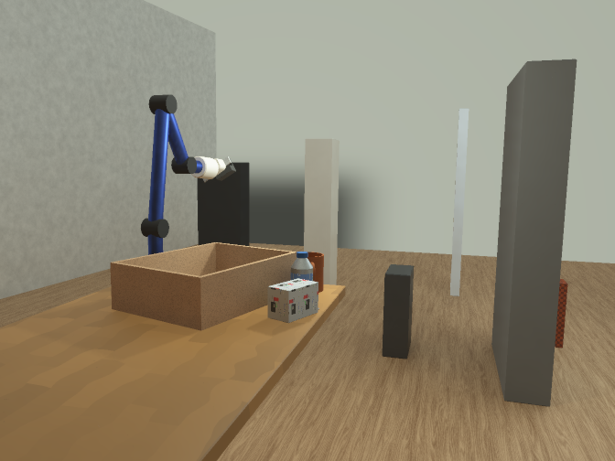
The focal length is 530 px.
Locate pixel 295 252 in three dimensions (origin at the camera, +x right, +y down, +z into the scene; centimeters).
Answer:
(-3.5, 6.3, 148.3)

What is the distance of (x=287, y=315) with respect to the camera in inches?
48.51

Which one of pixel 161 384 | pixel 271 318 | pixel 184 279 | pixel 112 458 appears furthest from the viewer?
pixel 271 318

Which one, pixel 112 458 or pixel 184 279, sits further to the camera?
pixel 184 279

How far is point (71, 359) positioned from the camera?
986 mm

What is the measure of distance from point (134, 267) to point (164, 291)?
0.11 metres

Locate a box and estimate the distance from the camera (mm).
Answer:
(293, 300), 1240 mm

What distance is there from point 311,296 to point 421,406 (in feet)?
3.78

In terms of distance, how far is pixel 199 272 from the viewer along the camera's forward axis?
1.57 metres

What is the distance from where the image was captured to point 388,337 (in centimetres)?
272.1

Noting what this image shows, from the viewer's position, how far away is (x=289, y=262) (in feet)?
4.80

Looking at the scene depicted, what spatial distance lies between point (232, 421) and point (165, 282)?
1.693ft

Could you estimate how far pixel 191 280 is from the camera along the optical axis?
1165 millimetres

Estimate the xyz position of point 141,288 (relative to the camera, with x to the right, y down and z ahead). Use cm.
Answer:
(-39.7, 13.9, 125.3)

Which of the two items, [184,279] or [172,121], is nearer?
[184,279]

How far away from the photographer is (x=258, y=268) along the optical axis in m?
1.34

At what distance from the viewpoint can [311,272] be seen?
1410 mm

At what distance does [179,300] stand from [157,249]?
14.89 inches
